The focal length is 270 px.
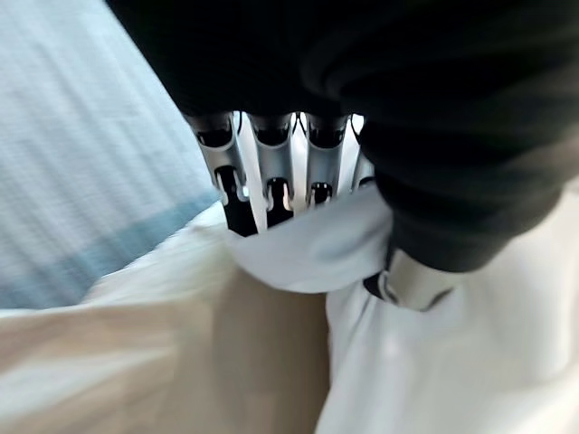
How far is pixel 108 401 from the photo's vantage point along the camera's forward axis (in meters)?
0.152

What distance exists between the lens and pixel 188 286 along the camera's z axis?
199mm

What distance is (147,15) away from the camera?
69mm

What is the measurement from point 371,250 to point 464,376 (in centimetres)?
7.6

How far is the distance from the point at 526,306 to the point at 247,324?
0.156m

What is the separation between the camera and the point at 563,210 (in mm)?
152

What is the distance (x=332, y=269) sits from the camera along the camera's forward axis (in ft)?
0.390

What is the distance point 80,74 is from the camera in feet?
2.494

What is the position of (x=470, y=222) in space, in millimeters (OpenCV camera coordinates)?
(45, -1, 71)

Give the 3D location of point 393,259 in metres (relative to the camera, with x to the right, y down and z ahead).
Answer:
(0.036, 0.013, 0.103)

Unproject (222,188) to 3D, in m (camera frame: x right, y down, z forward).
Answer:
(-0.041, -0.020, 0.148)

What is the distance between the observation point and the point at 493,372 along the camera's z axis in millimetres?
124

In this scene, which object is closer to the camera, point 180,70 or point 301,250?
point 180,70

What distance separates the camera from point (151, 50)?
79 mm

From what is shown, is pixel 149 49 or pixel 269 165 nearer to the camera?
pixel 149 49

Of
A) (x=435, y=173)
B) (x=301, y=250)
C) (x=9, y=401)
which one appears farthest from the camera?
(x=9, y=401)

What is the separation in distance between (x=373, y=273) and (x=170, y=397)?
140 millimetres

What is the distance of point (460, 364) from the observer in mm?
126

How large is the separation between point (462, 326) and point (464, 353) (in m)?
0.012

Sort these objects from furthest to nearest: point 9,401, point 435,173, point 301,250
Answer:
point 9,401 → point 301,250 → point 435,173

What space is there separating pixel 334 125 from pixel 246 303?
0.136m

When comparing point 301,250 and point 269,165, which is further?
point 269,165

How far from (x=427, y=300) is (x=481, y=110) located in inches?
3.14
